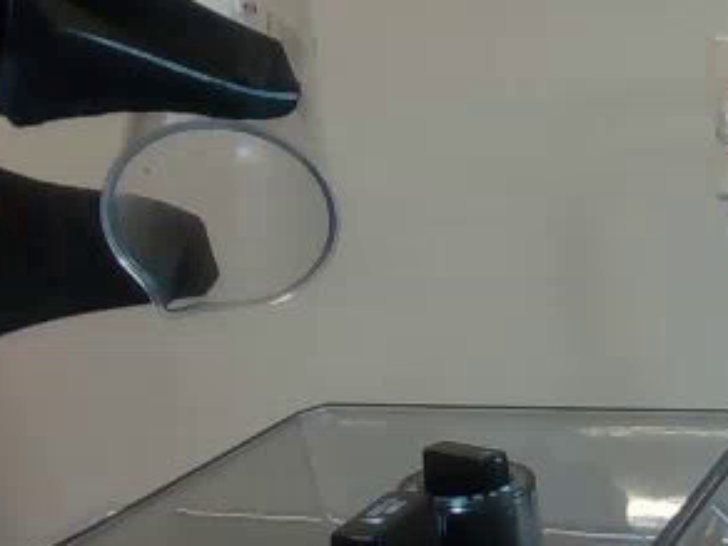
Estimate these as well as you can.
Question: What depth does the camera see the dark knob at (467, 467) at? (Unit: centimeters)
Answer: About 38.4 cm

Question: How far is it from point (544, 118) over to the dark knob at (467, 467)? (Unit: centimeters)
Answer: About 83.3 cm

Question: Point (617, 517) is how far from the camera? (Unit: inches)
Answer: About 16.4 in

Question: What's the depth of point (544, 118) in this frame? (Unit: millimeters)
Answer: About 1191 mm

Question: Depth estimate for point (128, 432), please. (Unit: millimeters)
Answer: About 1435 mm

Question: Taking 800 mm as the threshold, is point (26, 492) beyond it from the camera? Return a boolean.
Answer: True

